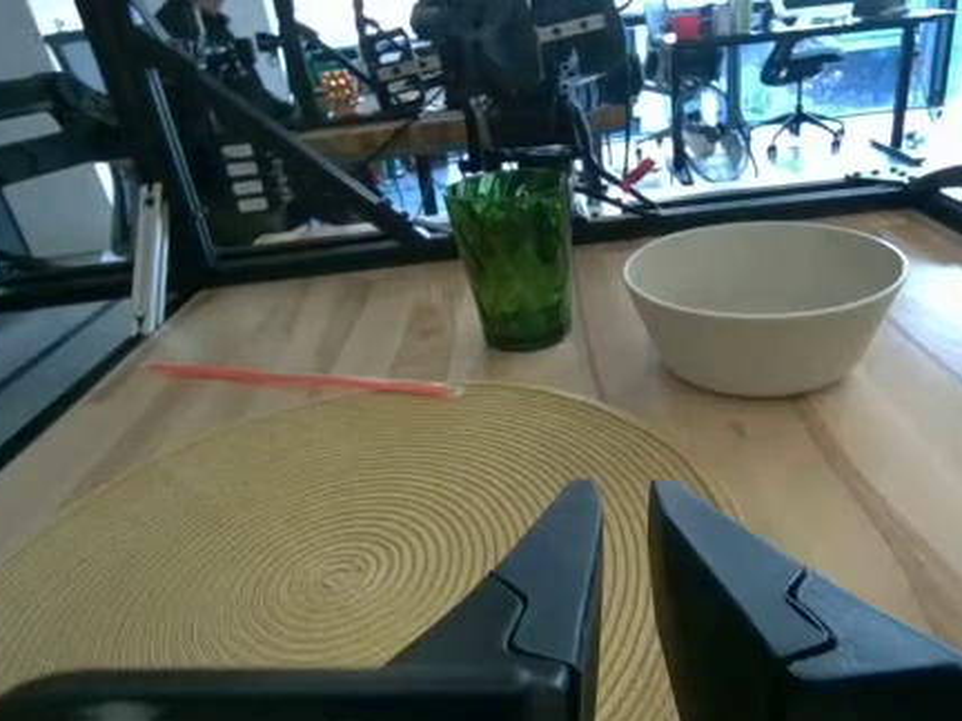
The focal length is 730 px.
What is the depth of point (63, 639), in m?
0.306
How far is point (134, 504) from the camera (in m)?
0.391
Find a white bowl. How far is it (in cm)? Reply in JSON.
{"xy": [762, 297], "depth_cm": 51.3}
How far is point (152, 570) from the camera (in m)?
0.339
